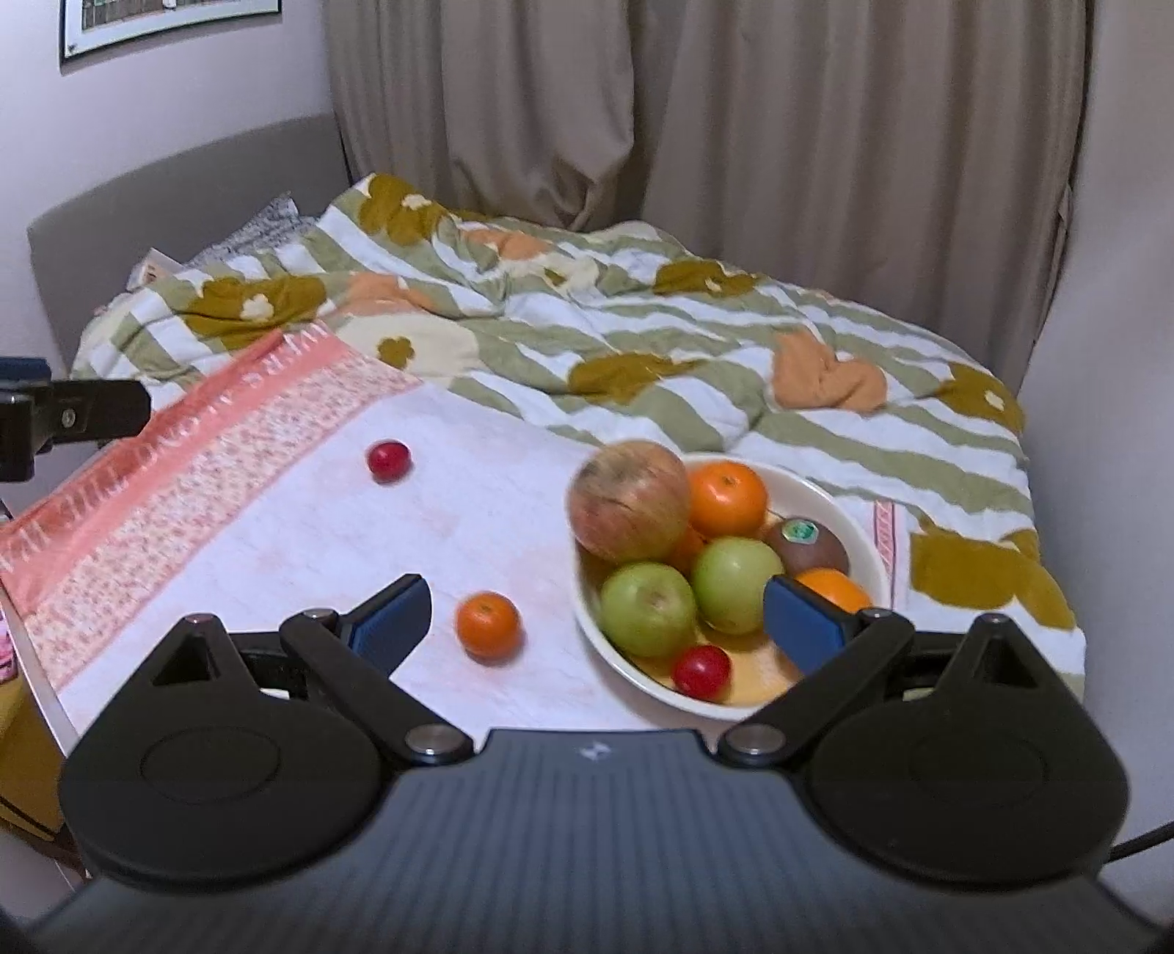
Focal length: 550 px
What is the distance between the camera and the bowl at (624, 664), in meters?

0.26

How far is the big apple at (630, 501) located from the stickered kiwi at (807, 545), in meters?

0.12

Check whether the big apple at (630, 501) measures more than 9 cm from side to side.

no

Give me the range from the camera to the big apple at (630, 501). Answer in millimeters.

282

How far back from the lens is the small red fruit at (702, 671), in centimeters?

26

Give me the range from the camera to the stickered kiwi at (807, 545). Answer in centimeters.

31

